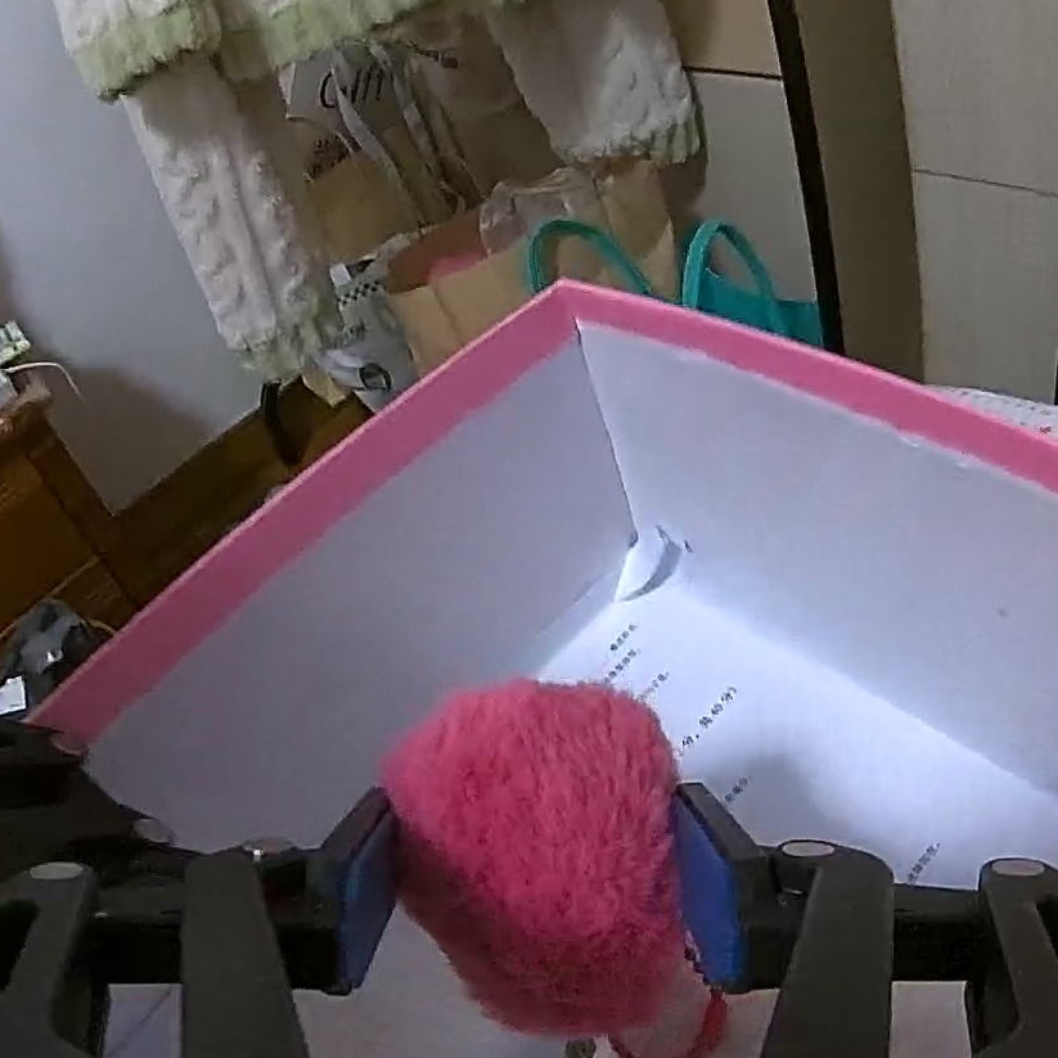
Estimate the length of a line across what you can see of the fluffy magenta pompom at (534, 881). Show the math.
True size ≈ 5.3 cm
Edge pixels: (525, 681), (541, 1032)
Apparent size = √((541 − 525)² + (1032 − 681)²) = 351 px
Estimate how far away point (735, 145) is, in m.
1.014
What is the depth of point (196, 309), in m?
1.414
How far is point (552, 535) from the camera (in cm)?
26.9
